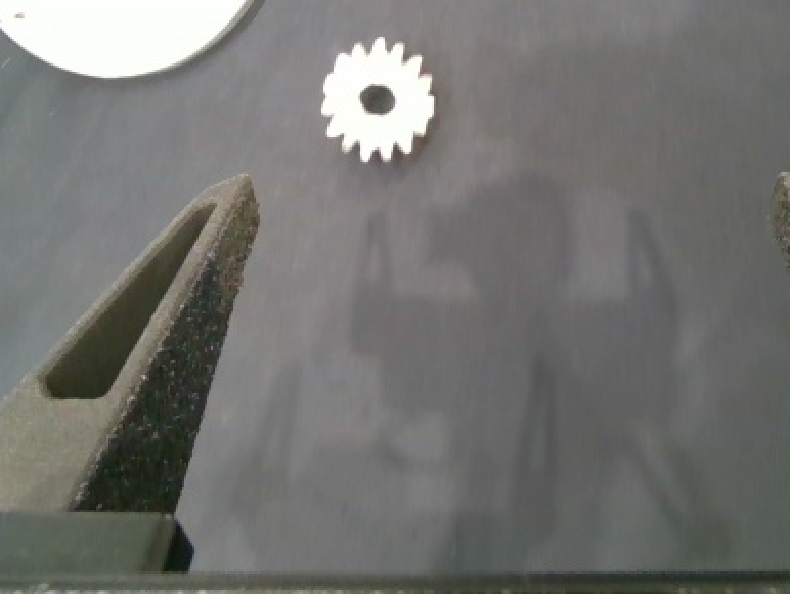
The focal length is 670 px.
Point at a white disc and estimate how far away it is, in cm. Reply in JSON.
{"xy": [111, 19], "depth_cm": 27.5}
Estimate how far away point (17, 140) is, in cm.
29.0
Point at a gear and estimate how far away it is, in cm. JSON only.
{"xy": [375, 85], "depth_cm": 25.6}
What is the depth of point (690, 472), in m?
0.270
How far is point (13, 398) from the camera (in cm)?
7.6
